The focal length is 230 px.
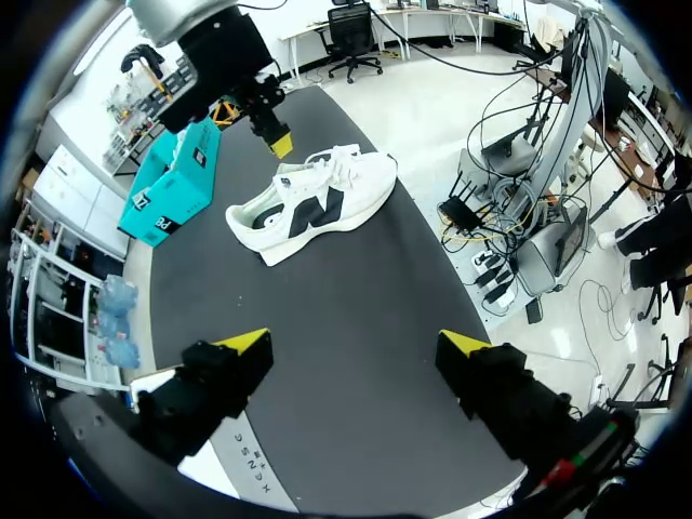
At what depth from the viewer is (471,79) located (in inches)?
66.72

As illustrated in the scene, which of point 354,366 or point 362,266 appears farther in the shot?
point 362,266

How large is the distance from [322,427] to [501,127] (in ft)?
6.998

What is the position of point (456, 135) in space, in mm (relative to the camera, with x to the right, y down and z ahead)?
(784, -881, 1392)

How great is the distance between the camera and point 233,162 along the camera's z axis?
1.812ft

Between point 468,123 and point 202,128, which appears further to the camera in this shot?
point 468,123

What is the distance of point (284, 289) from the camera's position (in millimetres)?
365

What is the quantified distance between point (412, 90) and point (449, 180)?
4.392 ft

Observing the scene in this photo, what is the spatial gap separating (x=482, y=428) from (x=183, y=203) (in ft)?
2.514

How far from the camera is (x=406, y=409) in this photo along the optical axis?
0.257 meters

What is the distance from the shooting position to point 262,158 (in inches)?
20.53

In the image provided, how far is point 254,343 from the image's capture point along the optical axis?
8.4 centimetres

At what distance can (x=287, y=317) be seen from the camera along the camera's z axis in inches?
13.59

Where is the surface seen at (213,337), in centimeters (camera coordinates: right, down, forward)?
(-26.4, 16.0, 36.0)

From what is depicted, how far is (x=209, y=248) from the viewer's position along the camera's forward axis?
17.55 inches

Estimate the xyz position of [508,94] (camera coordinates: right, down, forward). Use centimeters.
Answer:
(167.5, -170.0, 151.5)

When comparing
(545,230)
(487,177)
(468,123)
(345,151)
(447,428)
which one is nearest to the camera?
(447,428)

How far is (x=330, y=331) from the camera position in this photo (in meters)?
0.323

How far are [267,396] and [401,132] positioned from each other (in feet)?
5.692

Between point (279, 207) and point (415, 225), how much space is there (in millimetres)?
231

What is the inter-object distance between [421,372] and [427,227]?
0.222m

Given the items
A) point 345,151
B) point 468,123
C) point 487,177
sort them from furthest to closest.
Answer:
1. point 468,123
2. point 487,177
3. point 345,151

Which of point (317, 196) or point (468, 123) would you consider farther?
point (468, 123)
